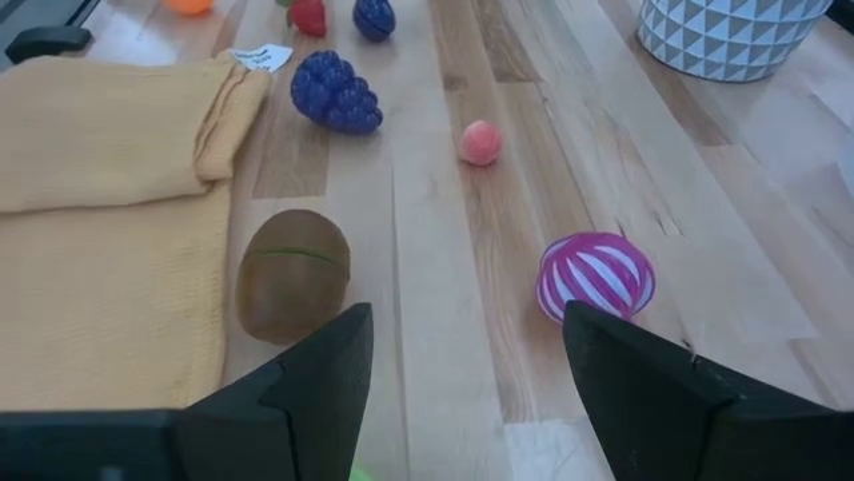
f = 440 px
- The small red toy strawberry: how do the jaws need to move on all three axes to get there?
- Left by 117 mm; up by 105 mm; forward by 326 mm.
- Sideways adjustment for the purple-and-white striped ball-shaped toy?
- Right by 64 mm.
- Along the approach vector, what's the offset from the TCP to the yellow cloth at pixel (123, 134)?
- Approx. 185 mm.
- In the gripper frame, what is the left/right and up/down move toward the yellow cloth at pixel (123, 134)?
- Left by 205 mm; up by 25 mm.
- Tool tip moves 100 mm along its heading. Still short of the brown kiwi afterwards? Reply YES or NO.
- NO.
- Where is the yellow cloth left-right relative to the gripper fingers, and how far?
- Left by 205 mm.
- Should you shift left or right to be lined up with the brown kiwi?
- Left.
